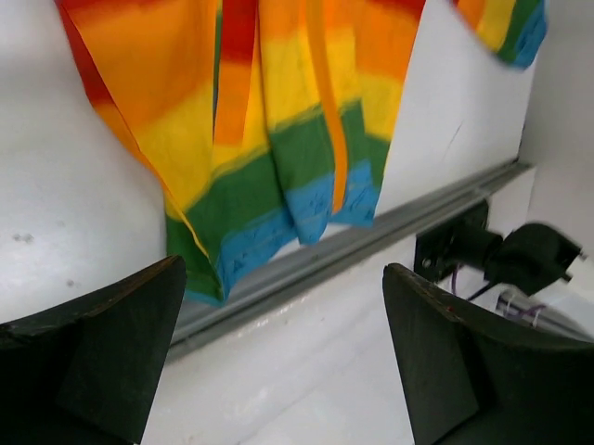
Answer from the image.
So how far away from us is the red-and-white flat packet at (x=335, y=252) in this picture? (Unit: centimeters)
red-and-white flat packet not visible
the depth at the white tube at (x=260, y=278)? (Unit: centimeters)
not in frame
